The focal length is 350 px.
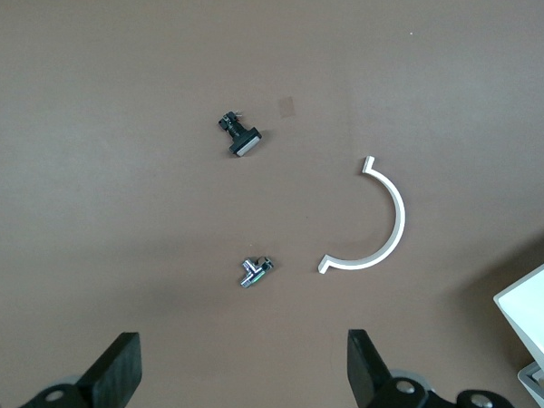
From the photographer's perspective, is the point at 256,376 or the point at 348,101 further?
the point at 256,376

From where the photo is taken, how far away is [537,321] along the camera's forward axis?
47.0 cm

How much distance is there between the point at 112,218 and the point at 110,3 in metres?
0.34

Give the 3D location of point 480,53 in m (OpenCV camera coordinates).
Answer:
(0.311, -0.223, 0.523)

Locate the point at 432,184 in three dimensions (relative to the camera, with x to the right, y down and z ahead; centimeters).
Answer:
(24.7, -3.0, 54.3)

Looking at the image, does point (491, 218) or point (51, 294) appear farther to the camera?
point (51, 294)

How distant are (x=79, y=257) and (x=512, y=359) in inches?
28.59

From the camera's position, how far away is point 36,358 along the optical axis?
0.60m

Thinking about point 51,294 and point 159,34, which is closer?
point 159,34

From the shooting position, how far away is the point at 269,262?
1.818 feet

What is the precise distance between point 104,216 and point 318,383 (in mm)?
448

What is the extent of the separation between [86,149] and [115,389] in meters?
0.52

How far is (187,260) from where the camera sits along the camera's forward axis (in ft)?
1.87

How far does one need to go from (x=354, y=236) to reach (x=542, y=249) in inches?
11.52

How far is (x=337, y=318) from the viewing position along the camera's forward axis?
1.864 ft

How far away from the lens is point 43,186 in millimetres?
568

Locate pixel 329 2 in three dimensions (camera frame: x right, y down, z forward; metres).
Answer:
(0.086, -0.301, 0.524)

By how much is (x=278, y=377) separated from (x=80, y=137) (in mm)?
510

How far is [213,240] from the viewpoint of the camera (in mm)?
565

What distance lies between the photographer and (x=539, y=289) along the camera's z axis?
18.46 inches

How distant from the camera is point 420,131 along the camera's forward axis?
0.54 metres
